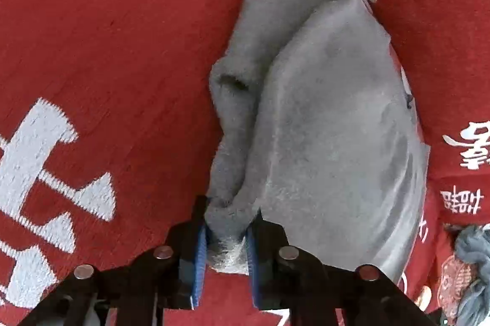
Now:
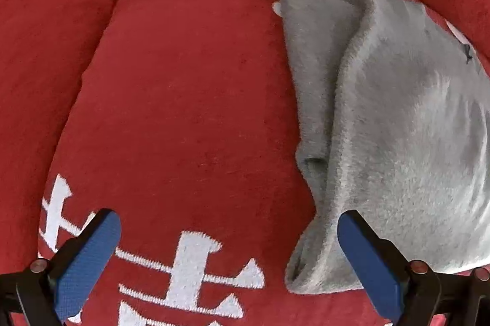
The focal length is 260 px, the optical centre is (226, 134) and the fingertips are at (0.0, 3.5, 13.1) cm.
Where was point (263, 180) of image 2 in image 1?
[163, 78]
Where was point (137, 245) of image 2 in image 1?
out of view
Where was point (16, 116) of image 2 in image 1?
out of view
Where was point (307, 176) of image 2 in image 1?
[217, 99]
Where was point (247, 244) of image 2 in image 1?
[110, 150]
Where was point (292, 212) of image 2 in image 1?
[183, 131]
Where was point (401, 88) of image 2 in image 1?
[351, 70]
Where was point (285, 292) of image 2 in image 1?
[140, 238]
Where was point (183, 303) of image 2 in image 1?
[5, 202]
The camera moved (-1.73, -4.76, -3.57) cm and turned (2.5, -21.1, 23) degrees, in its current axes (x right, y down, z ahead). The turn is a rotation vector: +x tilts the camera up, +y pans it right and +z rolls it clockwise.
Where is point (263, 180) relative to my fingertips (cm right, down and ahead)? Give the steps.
Match in image 1: (163, 78)
Lens distortion: small
Without the rotation = (163, 78) rotated by (-2.5, 21.1, -23) degrees = (244, 100)
Parallax in y = 100 - 180 = -80 px
Pixels from centre = 100 - 134 = -34 px
Depth = (focal length * move down - pixels from centre * move ahead) / parallax = (260 * (-4.76) - (-34) * (-3.57)) / (-80) = (-1237.6 - 121.38) / (-80) = -1358.98 / (-80) = 17.0 cm
Right of the camera = (x - centre x) * depth / focal length = (263 - 226) * 17.0 / 260 = 2.4 cm
Down from the camera = (y - centre y) * depth / focal length = (180 - 134) * 17.0 / 260 = 3.0 cm
Offset = (right, down, depth) - fingertips = (2.4, 3.0, 17.0) - (0.0, 3.5, 13.1) = (2.4, -0.5, 3.9) cm
Would closing now pinch that exact spot? no
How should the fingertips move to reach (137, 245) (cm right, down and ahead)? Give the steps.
Match in image 1: out of view, so can't triangulate
Depth ≈ 15.3 cm
Right of the camera ≈ -5.8 cm
Down from the camera ≈ 7.3 cm
Offset = (right, down, depth) - fingertips = (-5.8, 7.3, 15.3) - (0.0, 3.5, 13.1) = (-5.8, 3.8, 2.2) cm
Would closing now pinch that exact spot? no
